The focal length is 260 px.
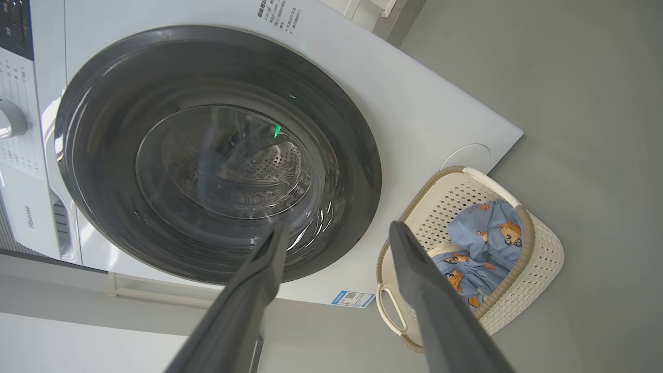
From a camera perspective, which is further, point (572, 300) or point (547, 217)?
point (547, 217)

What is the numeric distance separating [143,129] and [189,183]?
125 mm

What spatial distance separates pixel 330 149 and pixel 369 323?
1.807ft

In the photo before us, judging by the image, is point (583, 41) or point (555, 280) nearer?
point (555, 280)

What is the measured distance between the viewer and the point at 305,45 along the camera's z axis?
1.033 feet

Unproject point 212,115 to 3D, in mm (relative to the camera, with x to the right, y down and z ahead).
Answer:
(-176, -107, 377)

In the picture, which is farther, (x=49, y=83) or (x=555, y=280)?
(x=555, y=280)

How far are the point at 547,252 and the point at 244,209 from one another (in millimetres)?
495

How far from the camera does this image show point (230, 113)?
380 mm

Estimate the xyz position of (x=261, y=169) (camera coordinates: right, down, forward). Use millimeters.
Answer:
(-126, -33, 463)

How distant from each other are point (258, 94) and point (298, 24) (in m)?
0.10

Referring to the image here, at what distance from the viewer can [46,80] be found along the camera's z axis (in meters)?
0.30

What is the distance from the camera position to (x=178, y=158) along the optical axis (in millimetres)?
410

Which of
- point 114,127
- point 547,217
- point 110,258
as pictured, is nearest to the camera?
point 114,127

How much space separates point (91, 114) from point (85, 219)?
229 mm

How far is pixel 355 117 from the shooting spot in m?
0.33

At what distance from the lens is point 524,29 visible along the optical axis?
20.67 inches

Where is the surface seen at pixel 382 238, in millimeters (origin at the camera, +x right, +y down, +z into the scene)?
(108, 107, 546)

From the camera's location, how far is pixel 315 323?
0.97m

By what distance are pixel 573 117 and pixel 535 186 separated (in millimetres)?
124

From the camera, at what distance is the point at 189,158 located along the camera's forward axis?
0.42 meters

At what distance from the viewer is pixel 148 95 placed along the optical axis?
304 mm

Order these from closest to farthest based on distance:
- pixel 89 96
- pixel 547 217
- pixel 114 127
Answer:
1. pixel 89 96
2. pixel 114 127
3. pixel 547 217
